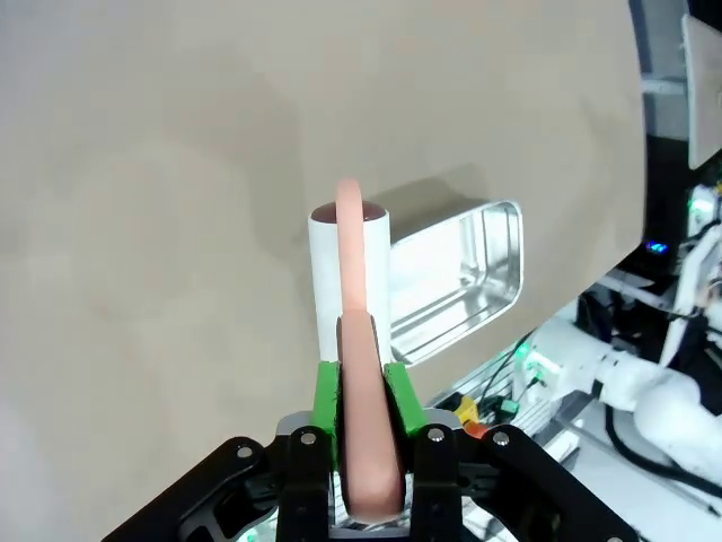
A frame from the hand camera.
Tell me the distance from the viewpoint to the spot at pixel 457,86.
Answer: 38.6 cm
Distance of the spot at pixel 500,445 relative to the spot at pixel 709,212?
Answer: 185.7 cm
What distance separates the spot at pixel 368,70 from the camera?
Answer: 33.5 cm
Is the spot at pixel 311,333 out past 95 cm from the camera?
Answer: No
